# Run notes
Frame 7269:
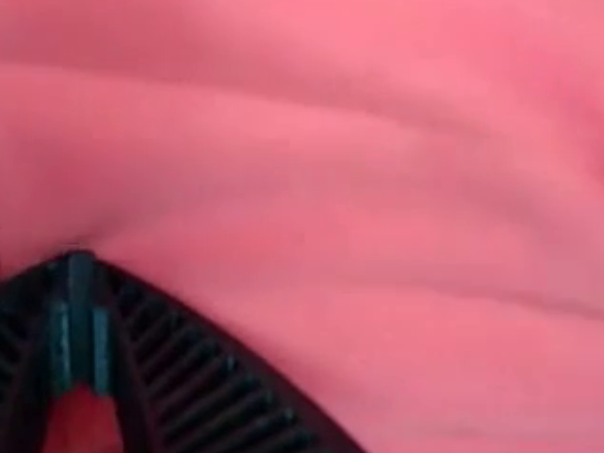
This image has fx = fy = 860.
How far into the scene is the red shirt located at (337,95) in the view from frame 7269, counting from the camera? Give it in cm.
About 12.4 cm
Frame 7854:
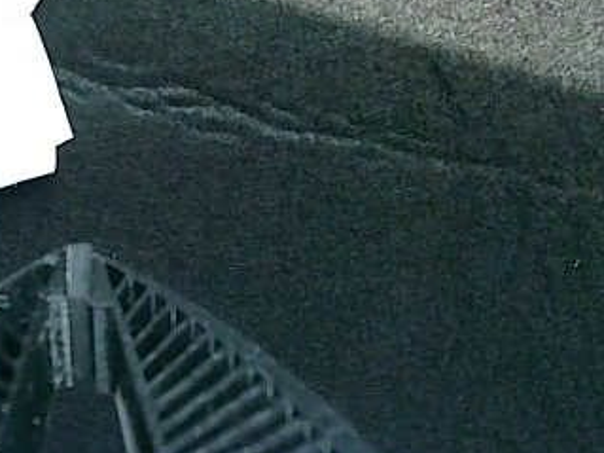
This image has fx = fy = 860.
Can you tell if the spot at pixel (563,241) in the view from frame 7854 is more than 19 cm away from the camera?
Yes
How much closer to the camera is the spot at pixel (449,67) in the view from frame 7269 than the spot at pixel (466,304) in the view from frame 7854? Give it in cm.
17.1 cm
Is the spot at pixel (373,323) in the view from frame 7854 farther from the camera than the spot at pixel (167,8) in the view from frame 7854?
Yes
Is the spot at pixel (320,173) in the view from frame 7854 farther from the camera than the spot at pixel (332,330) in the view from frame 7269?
Yes
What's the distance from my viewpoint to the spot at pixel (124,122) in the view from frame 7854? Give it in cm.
About 25.6 cm
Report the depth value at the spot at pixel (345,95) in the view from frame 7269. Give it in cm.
About 12.4 cm
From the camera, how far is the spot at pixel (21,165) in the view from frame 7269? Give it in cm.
About 11.6 cm
